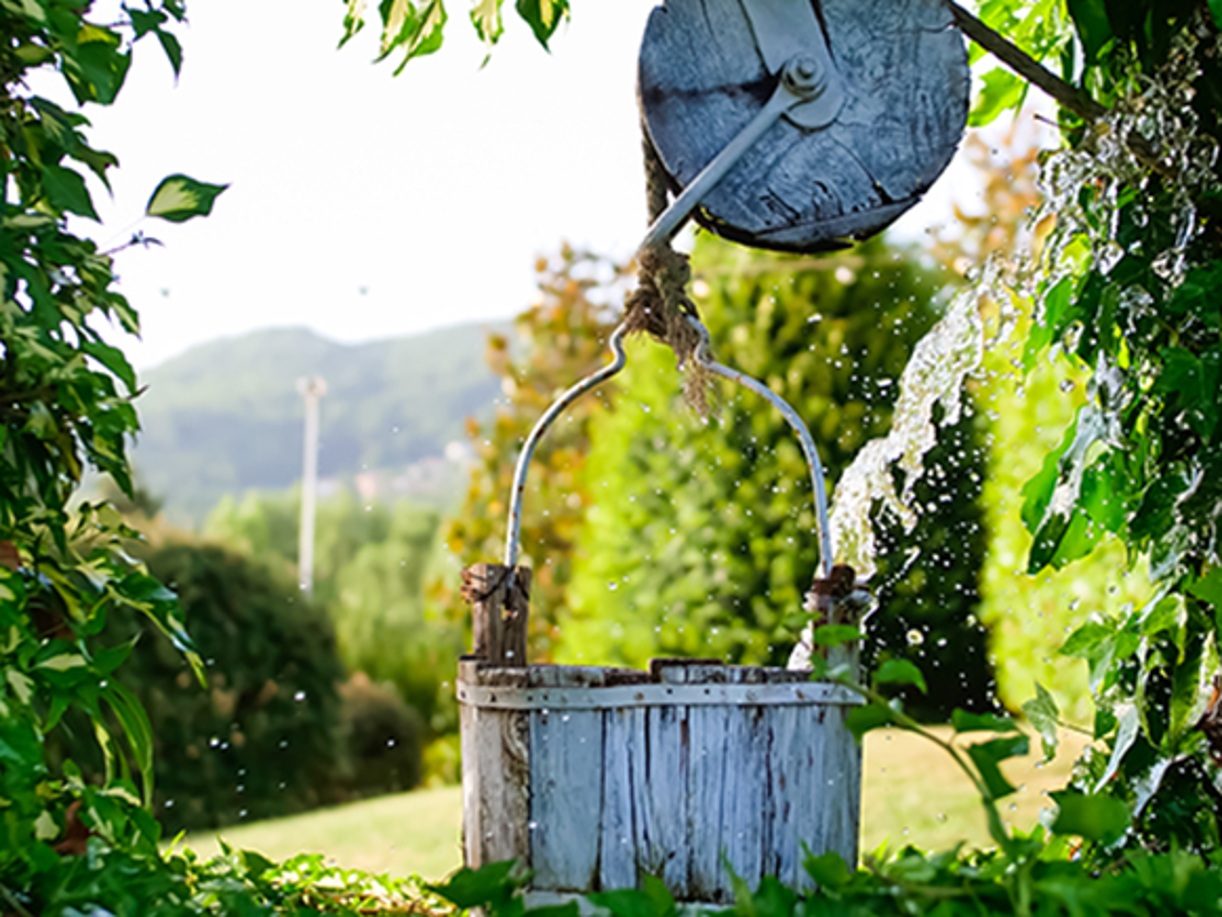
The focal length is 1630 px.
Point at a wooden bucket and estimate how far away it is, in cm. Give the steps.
Location: (646, 768)
Edge pixels: (461, 735), (857, 802)
Size in the image = sqrt((857 - 461)^2 + (802 - 735)^2) = 402 px
True size ≈ 29.0 cm
Depth = focal length * true size / size in the image = 1630 * 29.0 / 402 = 117.6 cm
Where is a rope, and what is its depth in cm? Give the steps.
Location: (667, 291)
Edge pixels: (640, 129), (699, 415)
Size in the image = sqrt((699 - 640)^2 + (415 - 129)^2) = 292 px
True size ≈ 22.8 cm
Depth = focal length * true size / size in the image = 1630 * 22.8 / 292 = 127.3 cm
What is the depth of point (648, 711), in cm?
117.2
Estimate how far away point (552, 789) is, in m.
1.176
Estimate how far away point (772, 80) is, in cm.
125.7
